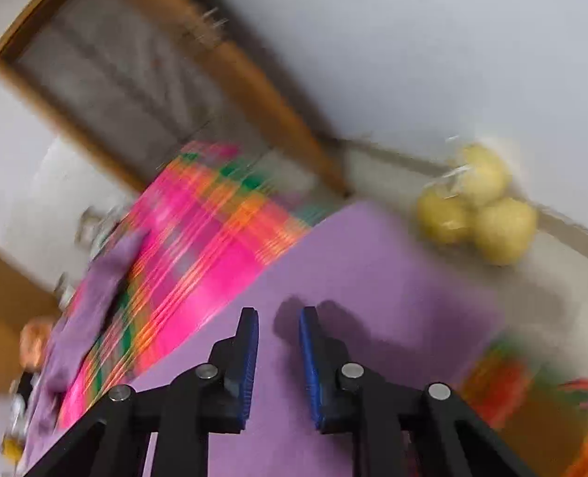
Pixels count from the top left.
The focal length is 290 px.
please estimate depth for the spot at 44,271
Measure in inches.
The spot at 44,271 appears at a camera distance of 54.1in.
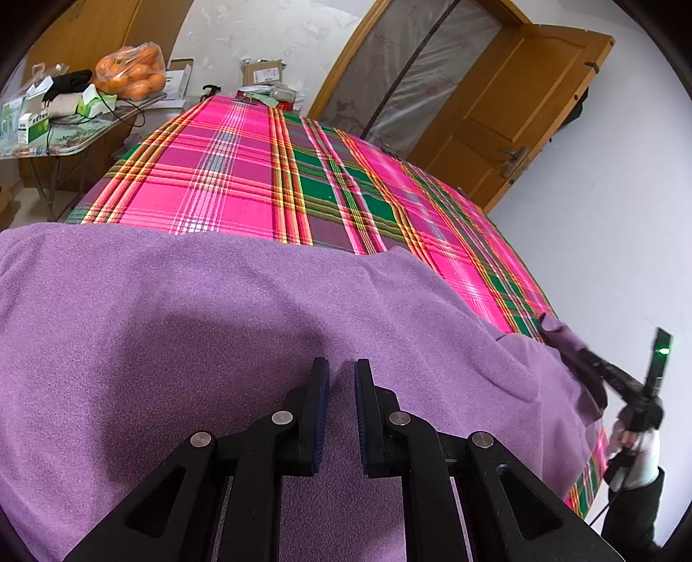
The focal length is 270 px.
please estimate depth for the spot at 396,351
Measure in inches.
The spot at 396,351 appears at a camera distance of 5.9in.
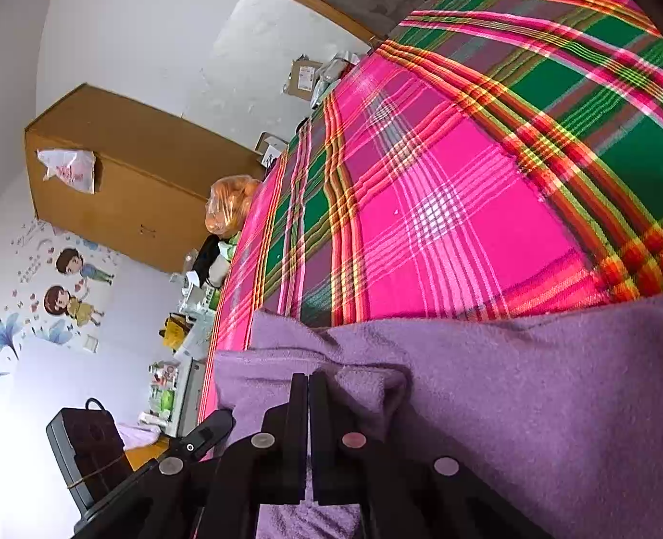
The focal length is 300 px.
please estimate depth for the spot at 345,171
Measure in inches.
The spot at 345,171 appears at a camera distance of 9.4in.
